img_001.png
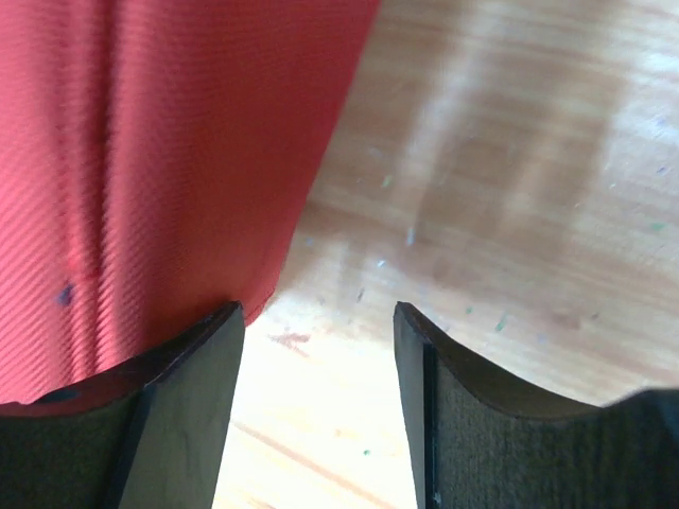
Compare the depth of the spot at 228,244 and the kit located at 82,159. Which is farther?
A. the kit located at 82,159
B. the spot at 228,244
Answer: B
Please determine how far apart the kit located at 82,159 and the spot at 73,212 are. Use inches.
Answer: 0.4 in
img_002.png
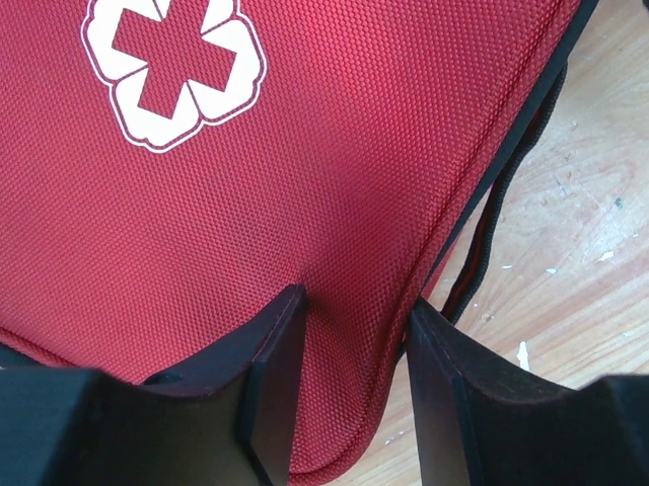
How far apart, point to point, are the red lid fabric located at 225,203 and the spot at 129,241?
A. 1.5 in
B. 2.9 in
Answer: A
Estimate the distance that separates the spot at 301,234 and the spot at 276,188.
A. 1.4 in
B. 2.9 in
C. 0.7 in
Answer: C
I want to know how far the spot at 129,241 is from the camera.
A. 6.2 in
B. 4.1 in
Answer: A
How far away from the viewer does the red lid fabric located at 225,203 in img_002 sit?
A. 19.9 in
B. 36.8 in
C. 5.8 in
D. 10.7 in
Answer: C
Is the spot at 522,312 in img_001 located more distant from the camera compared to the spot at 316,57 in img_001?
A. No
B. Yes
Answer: B
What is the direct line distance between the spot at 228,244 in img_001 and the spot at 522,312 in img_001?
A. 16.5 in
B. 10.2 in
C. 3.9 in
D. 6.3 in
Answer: C
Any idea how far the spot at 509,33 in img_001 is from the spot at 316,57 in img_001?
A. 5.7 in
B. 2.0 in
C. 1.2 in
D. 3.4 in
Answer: B
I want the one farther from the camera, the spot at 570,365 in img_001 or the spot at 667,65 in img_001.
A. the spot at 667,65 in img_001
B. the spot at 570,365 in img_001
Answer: B
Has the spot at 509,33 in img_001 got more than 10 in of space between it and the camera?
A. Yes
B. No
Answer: B
